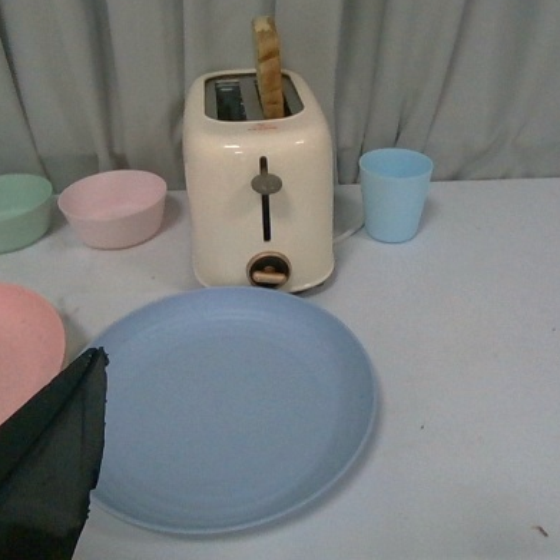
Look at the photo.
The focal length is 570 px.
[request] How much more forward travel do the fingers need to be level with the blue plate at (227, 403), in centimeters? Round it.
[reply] 23 centimeters
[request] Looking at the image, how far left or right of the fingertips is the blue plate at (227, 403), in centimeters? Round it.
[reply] left: 4 centimeters
